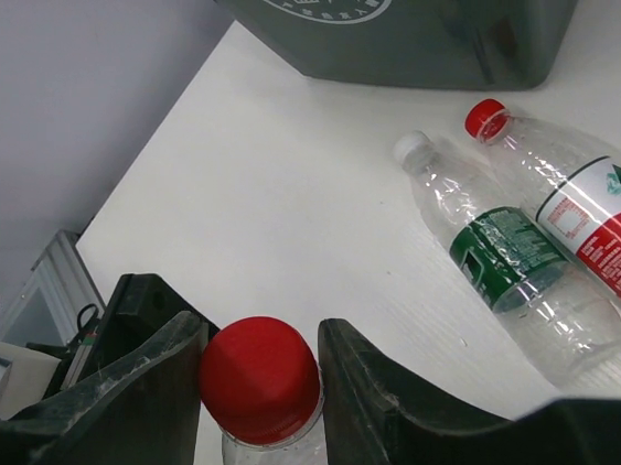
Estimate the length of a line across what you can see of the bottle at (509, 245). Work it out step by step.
Actual size ≈ 5.8 cm
Endpoints: (467, 278), (534, 226)
Size in the image = √((534 - 467)² + (278 - 226)²) = 85 px
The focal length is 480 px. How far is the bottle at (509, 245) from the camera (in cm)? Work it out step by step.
Distance from the camera = focal length × actual size / size in the image = 480 × 5.8 / 85 = 32.8 cm
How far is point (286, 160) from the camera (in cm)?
53.9
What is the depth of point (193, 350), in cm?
11.6
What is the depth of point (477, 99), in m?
0.426
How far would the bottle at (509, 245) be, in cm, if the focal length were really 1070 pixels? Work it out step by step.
Distance from the camera = focal length × actual size / size in the image = 1070 × 5.8 / 85 = 73.0 cm
